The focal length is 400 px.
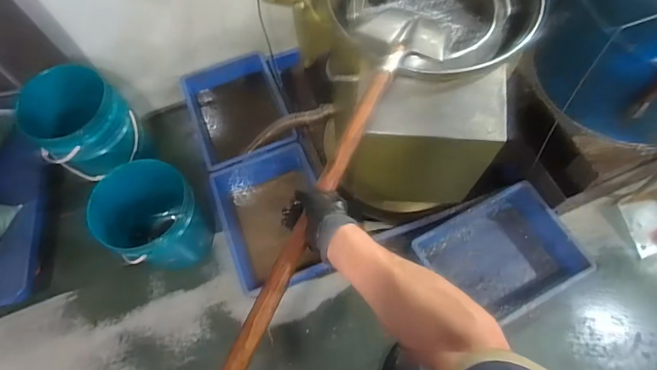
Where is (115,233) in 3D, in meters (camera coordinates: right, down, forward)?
(-0.693, 0.159, 1.302)

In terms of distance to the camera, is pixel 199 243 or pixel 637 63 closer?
pixel 637 63

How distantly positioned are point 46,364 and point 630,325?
6.444 ft

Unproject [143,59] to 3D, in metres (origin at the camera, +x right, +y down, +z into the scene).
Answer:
(-0.680, -0.461, 1.469)

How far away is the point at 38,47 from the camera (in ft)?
6.248

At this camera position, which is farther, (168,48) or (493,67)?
(168,48)

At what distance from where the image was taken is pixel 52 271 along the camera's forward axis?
156.3 centimetres

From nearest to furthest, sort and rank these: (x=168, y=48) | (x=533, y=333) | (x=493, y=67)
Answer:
1. (x=493, y=67)
2. (x=533, y=333)
3. (x=168, y=48)

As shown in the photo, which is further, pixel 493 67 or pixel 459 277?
pixel 459 277

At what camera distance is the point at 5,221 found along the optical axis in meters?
1.387

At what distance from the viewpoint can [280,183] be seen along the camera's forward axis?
1.573m

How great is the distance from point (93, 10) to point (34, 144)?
521 mm

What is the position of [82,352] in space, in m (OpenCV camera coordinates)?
(-0.842, 0.572, 1.370)

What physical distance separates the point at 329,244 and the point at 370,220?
861 millimetres

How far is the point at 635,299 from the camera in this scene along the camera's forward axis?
4.539ft

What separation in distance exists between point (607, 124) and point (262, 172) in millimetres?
1172

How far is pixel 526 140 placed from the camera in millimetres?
1341

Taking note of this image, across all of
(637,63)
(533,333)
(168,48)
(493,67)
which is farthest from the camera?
(168,48)

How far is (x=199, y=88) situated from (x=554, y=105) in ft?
4.328

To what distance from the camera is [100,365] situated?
134.5 cm

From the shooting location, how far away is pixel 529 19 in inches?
34.53

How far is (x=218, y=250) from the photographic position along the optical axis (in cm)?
149.6

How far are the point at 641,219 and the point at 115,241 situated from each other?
6.025 feet
